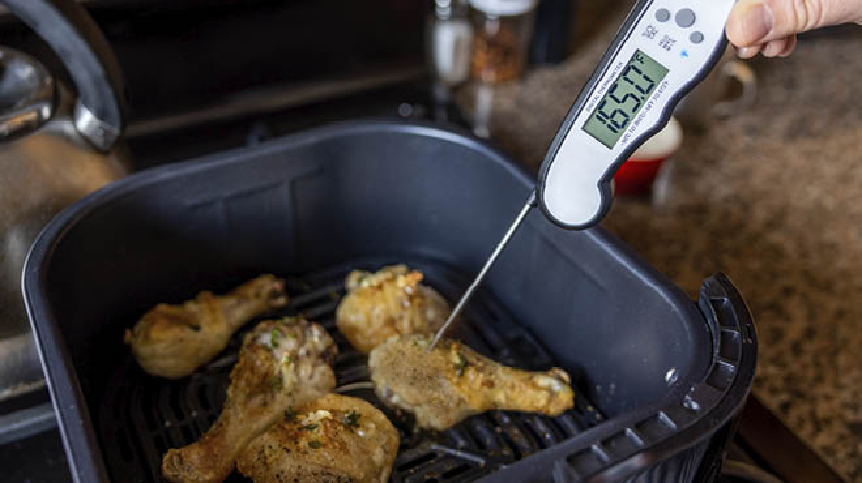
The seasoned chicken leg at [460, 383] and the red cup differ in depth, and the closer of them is the seasoned chicken leg.
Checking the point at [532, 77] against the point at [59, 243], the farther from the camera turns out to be the point at [532, 77].
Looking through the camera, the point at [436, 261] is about 0.724 metres away.
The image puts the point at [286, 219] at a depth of 0.678 metres.
